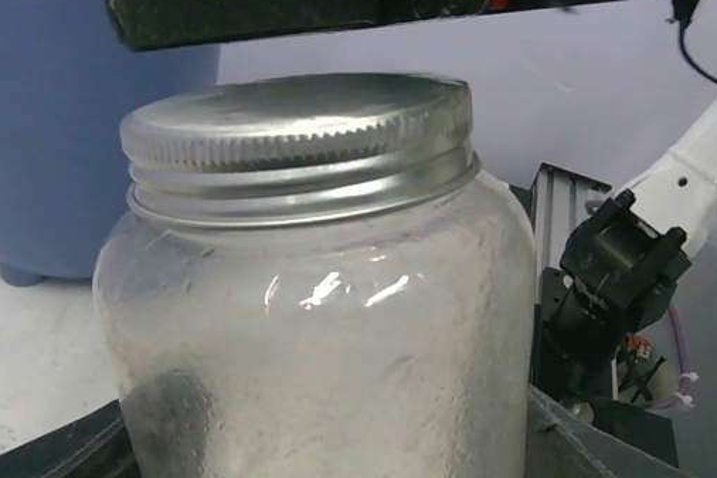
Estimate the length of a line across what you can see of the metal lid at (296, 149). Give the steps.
Actual size ~ 4.5 cm
Edge pixels: (130, 169), (470, 130)
Size in pixels = sqrt((470 - 130)**2 + (169 - 130)**2) = 342 px
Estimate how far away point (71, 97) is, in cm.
35.9
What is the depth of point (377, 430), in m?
0.082
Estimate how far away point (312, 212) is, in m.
0.072
